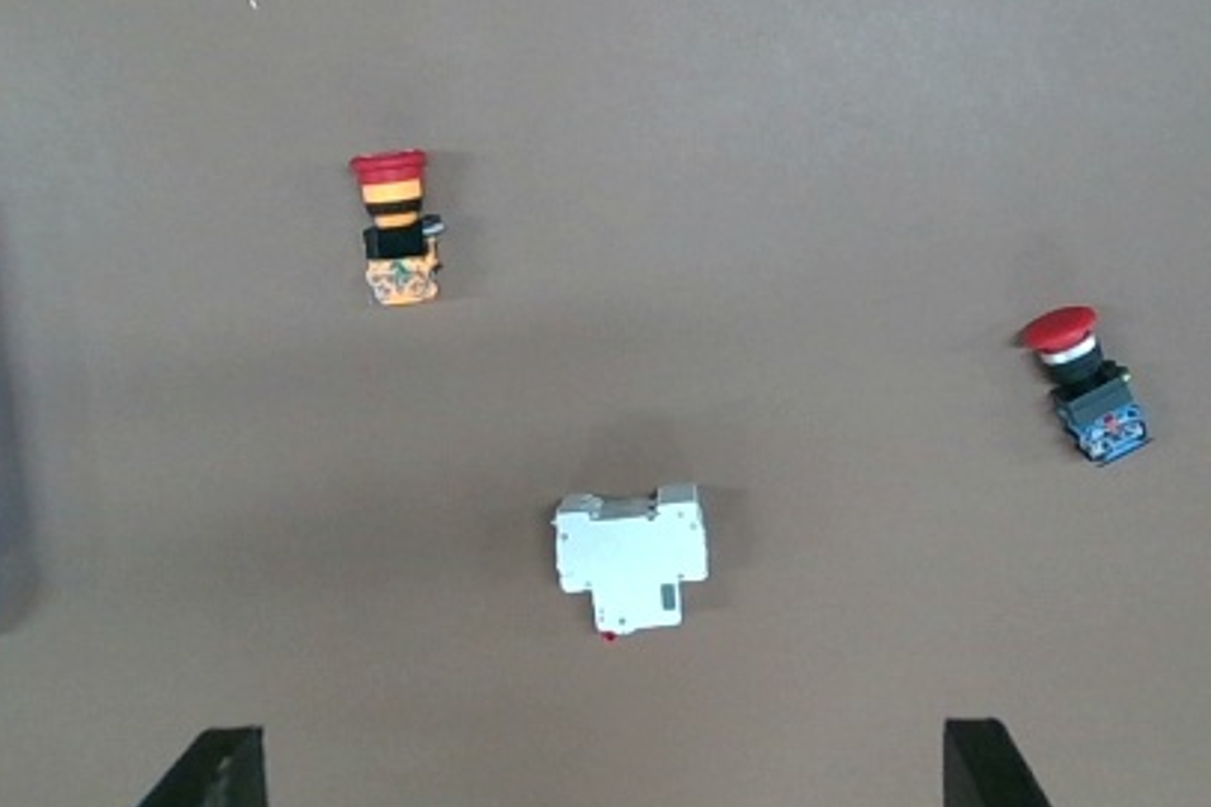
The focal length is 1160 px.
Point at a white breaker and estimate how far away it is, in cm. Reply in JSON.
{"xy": [632, 558], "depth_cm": 59.7}
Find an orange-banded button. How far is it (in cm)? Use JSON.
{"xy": [400, 227], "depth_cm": 58.3}
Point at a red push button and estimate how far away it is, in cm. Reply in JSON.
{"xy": [1090, 391], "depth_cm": 59.0}
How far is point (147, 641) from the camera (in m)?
0.645
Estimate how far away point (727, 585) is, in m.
0.637
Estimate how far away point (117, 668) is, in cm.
64.7
